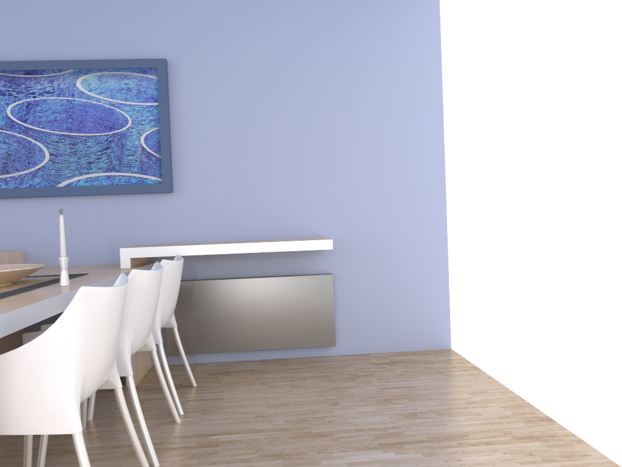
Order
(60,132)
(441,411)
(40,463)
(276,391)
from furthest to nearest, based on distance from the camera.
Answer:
(60,132), (276,391), (441,411), (40,463)

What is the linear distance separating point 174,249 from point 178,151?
80 centimetres

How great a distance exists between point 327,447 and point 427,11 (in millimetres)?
3030

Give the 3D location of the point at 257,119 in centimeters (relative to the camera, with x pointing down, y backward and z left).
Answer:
(-80, -376, 38)

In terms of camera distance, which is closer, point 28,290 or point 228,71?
point 28,290

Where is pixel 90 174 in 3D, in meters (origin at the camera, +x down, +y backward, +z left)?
(-0.39, -3.62, 1.48)

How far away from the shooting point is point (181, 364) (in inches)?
147

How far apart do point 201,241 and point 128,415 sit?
72.6 inches

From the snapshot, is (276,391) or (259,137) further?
(259,137)

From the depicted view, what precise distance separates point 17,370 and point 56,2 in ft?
9.82

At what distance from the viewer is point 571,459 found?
208 cm

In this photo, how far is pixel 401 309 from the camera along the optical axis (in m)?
3.86

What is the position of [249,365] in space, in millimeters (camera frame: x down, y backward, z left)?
(893, -3658, 419)

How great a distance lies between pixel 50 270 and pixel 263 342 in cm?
143

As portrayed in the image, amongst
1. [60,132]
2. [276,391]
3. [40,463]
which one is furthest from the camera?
[60,132]

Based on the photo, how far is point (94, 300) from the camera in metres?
1.62

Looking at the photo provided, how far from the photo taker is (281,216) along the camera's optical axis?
379cm

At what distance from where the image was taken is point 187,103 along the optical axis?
12.2 feet

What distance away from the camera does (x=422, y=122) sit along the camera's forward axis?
151 inches

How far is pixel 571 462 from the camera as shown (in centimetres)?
205

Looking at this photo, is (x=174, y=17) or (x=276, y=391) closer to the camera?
(x=276, y=391)

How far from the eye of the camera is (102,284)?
2.53 meters

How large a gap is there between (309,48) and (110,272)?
2027 mm
